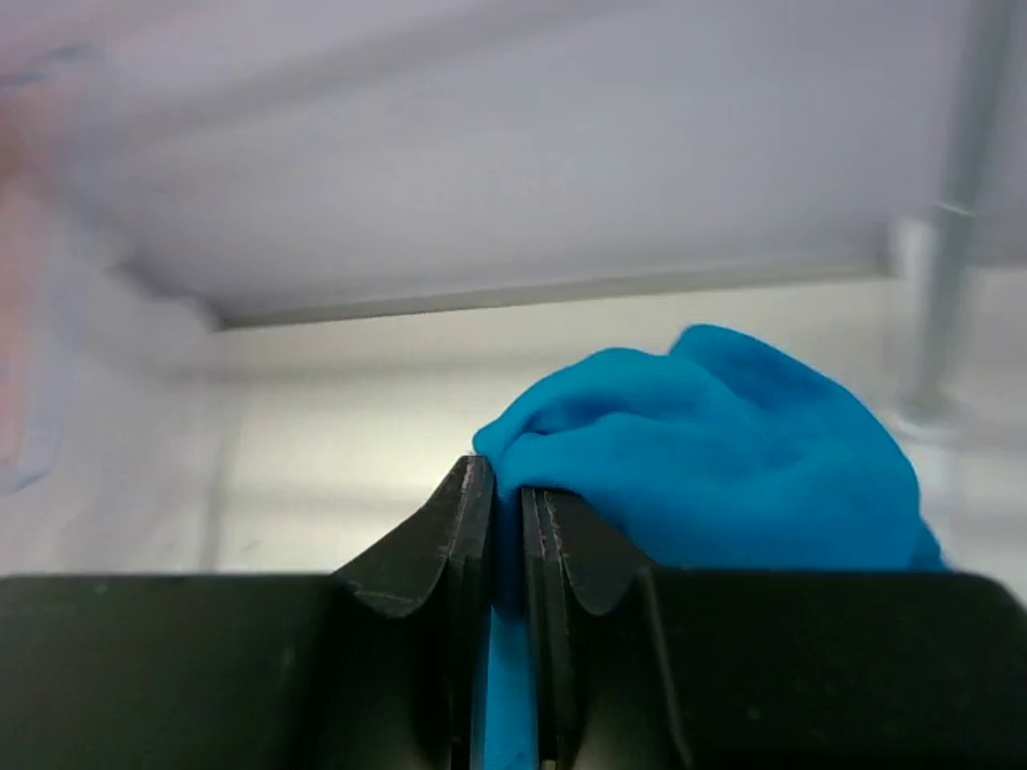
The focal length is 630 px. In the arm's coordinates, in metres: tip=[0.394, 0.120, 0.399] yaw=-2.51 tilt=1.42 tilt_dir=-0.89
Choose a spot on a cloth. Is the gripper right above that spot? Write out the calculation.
Cloth: at (722, 457)
Spot straight below the gripper: (508, 470)
Gap right in the image ≈ 0.048 m
Gap up in the image ≈ -0.002 m
Image right, in the arm's axes = (cos(yaw), sin(yaw)) = (cos(-2.51), sin(-2.51)) = (-0.807, -0.590)
Image up, in the arm's axes = (-sin(yaw), cos(yaw)) = (0.590, -0.807)
Move = gap right × image right + gap up × image up = 0.048 × (-0.807, -0.590) + (-0.002) × (0.590, -0.807) = (-0.040, -0.027) m
Goal = tip + move = (0.394, 0.120) + (-0.040, -0.027) = (0.354, 0.093) m
Length of the move = √((-0.040)² + (-0.027)²) = 0.048 m
Lined up (within 0.02 m)? 0.048 ≥ 0.02, so no
